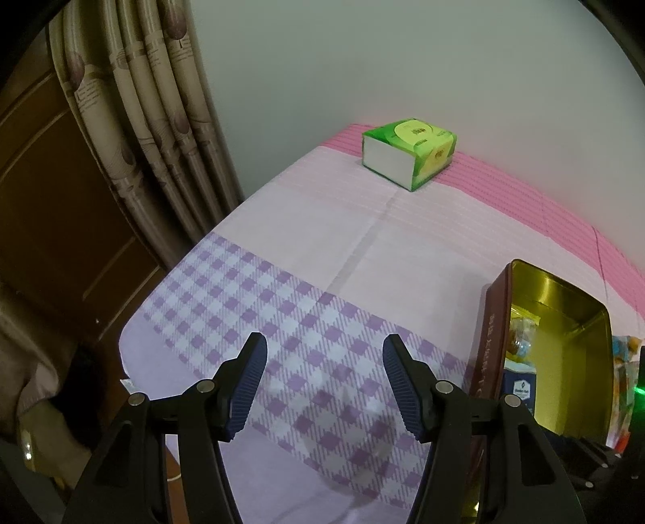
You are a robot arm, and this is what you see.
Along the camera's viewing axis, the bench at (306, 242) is 269 mm out.
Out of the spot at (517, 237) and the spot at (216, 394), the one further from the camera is the spot at (517, 237).
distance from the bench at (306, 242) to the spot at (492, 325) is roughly 204 mm
